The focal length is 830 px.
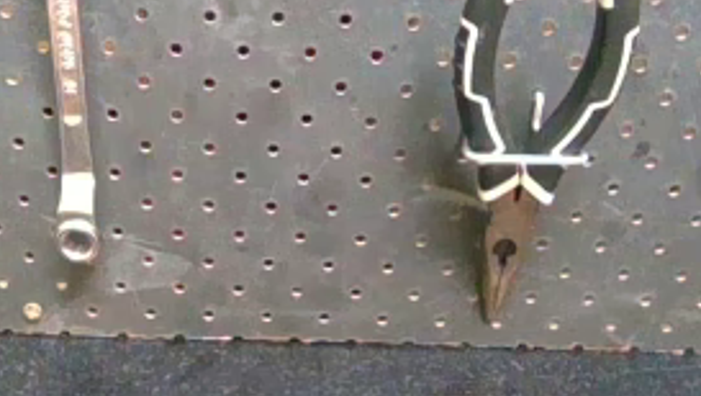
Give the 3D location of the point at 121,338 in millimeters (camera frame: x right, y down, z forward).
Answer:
(-104, 64, 366)

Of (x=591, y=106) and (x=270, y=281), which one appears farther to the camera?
(x=270, y=281)

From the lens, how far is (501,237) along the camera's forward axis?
348 millimetres

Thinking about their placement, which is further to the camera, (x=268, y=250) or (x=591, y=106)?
(x=268, y=250)

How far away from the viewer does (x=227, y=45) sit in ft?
1.060

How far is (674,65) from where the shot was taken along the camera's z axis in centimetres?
34.4

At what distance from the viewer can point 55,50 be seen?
1.018 feet

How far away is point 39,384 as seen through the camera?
0.333m

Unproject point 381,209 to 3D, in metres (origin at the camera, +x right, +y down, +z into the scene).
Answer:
(0.012, 0.005, 0.356)

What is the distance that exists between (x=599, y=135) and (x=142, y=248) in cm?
19.5

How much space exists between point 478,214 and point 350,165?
0.059m

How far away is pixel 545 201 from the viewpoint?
1.073 ft

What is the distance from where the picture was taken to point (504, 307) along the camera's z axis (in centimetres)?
38.0

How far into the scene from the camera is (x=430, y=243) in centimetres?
36.4

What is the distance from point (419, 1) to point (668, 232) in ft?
0.487

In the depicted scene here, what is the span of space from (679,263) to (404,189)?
0.126 meters

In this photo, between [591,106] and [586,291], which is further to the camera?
[586,291]

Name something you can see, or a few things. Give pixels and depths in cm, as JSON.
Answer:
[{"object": "wrench", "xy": [60, 24], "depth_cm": 30.5}]
